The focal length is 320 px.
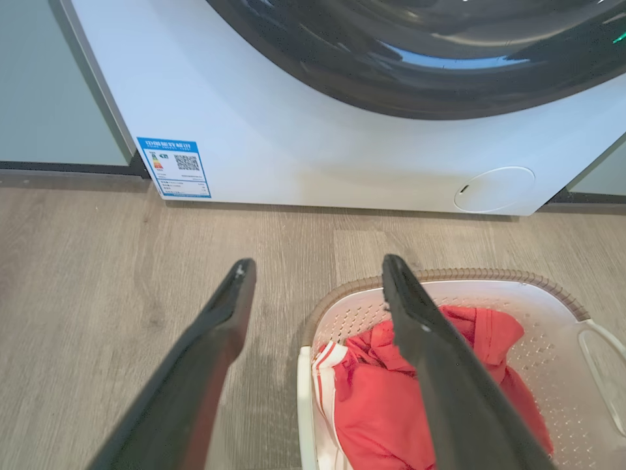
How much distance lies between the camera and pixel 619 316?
1.559 ft

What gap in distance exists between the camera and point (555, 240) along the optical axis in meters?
0.542

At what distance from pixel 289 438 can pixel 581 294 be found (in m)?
0.495

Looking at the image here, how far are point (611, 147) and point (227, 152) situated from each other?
50.5 centimetres

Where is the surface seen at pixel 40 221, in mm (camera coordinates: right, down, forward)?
(-402, -20, 477)

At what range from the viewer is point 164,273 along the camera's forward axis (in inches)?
17.70

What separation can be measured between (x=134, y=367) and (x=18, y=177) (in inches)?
14.92

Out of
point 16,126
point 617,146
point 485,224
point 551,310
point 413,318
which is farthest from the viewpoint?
point 485,224

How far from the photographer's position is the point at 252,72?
11.48 inches

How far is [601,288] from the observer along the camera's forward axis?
0.500 m

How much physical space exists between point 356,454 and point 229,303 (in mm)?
297

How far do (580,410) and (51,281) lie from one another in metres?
0.637

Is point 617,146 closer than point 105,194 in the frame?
Yes

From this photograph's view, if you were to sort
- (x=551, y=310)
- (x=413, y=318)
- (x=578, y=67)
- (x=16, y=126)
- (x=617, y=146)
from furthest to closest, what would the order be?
(x=617, y=146) → (x=16, y=126) → (x=551, y=310) → (x=578, y=67) → (x=413, y=318)

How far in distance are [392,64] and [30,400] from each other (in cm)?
51.4

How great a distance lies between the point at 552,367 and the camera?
32.7cm

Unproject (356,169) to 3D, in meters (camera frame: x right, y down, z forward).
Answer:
(0.056, -0.086, 0.412)

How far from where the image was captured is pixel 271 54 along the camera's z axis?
0.247 metres

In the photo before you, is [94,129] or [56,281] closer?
[94,129]

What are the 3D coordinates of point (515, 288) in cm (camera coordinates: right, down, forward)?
(20.9, 5.5, 32.0)

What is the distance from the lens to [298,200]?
47.6 cm

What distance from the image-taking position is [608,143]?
37.3cm

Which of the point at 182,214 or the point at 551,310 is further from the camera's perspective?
the point at 182,214
